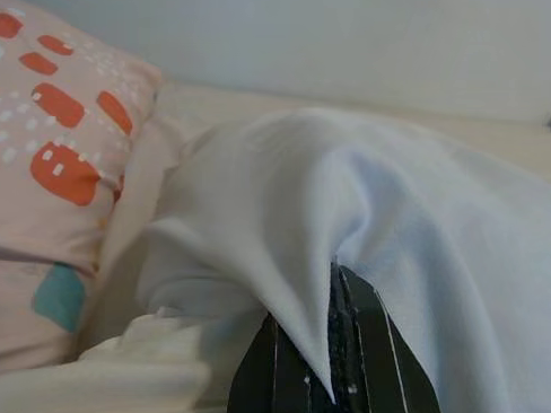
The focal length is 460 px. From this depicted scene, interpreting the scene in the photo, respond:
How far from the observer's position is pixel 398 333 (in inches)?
3.23

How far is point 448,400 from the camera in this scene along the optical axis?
0.286ft

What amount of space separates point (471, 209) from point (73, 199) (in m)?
0.349

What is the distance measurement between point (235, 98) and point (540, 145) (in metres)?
0.653

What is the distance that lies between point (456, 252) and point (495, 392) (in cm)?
3.3

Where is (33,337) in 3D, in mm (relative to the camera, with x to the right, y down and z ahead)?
(-172, 93, 314)

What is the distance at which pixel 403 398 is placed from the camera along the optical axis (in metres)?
0.070

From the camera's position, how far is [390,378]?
7.3cm

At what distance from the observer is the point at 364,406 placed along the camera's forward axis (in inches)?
2.74

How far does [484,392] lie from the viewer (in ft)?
0.279

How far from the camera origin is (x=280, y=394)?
72 millimetres

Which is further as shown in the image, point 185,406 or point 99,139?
point 99,139

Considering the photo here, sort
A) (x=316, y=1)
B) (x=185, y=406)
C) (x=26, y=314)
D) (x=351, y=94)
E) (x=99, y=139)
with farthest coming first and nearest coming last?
(x=351, y=94), (x=316, y=1), (x=99, y=139), (x=26, y=314), (x=185, y=406)

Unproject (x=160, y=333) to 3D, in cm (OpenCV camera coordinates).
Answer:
(-2.9, 3.2, 11.4)

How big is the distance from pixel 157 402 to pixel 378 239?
0.205 ft

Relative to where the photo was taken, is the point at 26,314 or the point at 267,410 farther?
the point at 26,314

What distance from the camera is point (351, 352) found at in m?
0.078

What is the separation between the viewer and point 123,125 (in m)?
0.541

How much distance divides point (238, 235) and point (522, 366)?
0.225 feet

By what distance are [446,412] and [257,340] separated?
37mm

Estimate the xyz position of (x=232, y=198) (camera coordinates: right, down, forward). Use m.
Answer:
(-0.012, -0.002, 0.127)

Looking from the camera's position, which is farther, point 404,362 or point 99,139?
point 99,139

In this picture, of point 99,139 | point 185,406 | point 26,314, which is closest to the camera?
point 185,406
